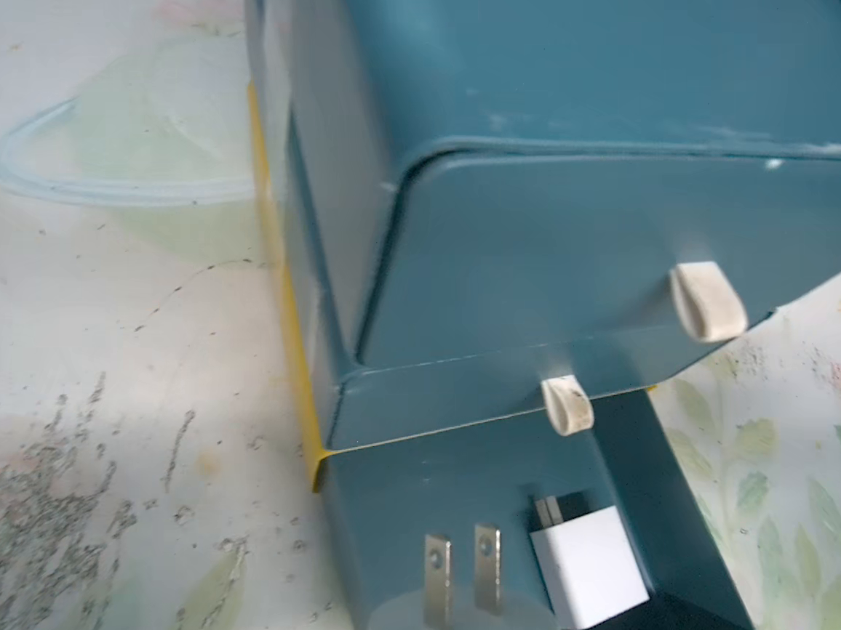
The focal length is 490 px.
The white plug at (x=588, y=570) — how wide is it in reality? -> I'd put it at 5.2 cm.
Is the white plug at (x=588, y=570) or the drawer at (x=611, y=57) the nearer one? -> Closer: the drawer
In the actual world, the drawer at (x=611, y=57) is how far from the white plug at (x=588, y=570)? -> About 23.2 cm apart.
